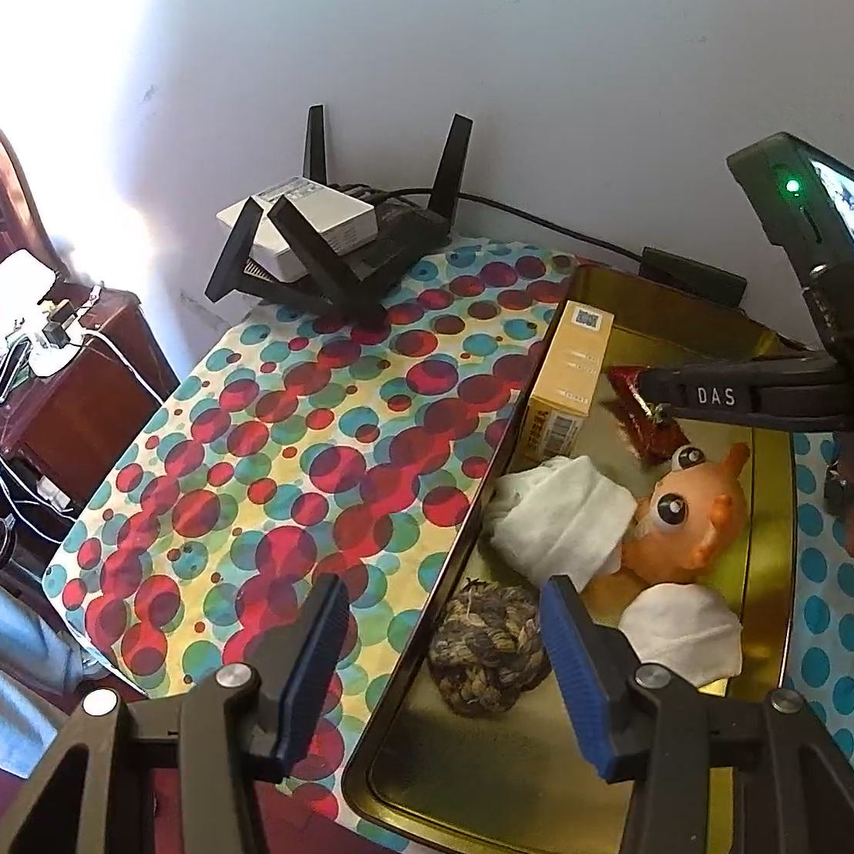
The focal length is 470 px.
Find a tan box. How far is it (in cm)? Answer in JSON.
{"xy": [563, 389], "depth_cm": 22.6}
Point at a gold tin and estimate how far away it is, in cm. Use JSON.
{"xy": [503, 793], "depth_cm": 16.8}
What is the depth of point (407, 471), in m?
0.27
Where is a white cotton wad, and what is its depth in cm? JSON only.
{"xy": [555, 518], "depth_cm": 19.6}
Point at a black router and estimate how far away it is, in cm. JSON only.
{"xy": [349, 285], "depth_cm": 29.0}
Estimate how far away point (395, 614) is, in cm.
22.2
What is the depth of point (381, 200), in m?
0.36
